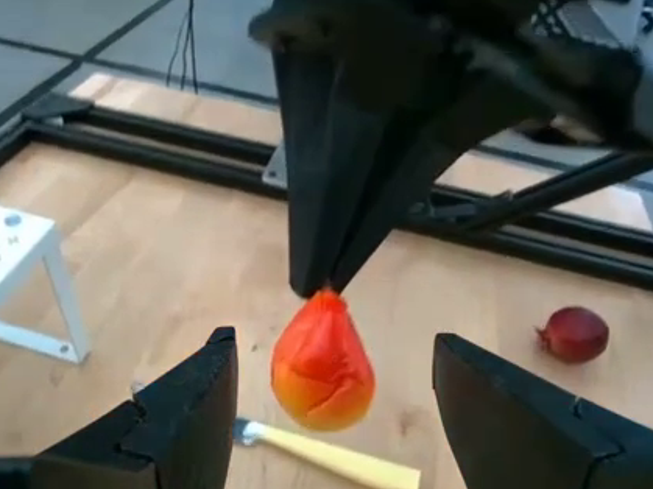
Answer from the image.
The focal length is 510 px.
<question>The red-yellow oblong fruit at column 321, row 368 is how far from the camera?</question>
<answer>Approx. 12.6cm</answer>
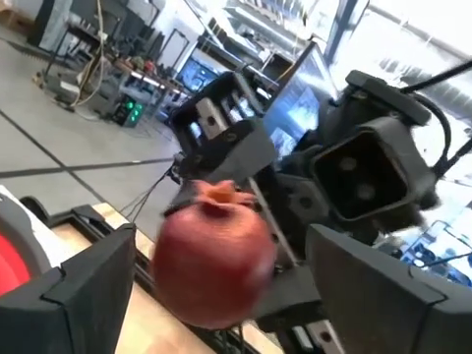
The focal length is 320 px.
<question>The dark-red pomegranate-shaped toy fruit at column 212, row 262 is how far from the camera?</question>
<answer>Approx. 11.0cm</answer>
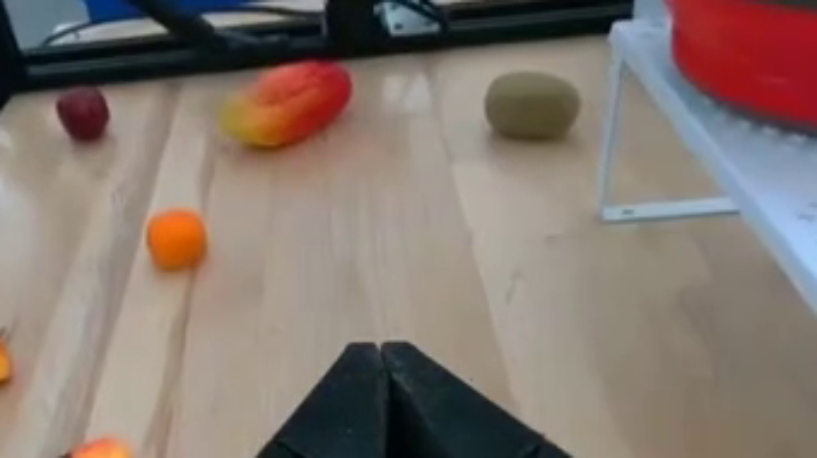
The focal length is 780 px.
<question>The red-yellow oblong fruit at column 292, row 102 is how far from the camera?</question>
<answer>Approx. 63.8cm</answer>
